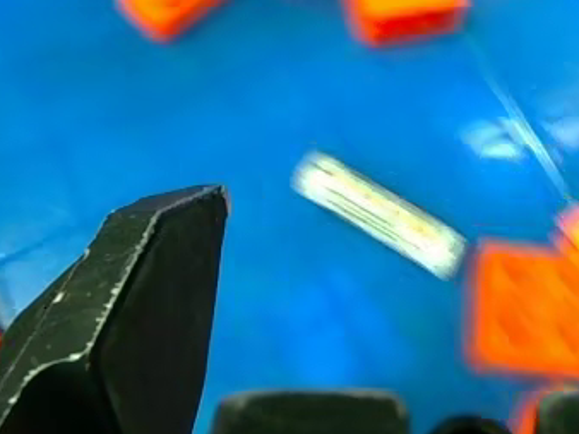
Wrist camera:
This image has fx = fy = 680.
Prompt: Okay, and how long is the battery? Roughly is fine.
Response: That's around 5 cm.

